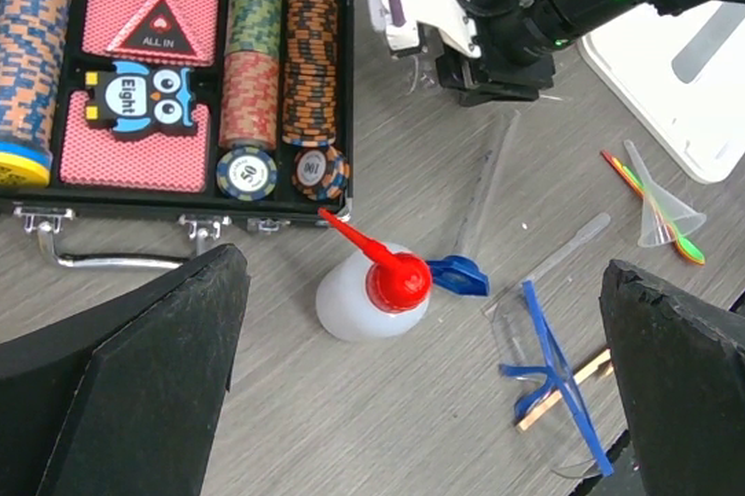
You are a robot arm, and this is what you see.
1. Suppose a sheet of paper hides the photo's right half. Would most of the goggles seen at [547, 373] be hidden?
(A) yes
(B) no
(A)
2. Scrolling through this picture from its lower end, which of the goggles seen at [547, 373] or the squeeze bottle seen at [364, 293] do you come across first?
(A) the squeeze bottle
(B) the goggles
(B)
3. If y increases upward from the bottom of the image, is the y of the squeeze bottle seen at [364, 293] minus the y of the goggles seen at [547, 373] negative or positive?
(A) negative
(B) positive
(B)
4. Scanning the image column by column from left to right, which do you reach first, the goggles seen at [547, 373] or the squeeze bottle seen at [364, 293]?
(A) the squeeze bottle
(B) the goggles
(A)
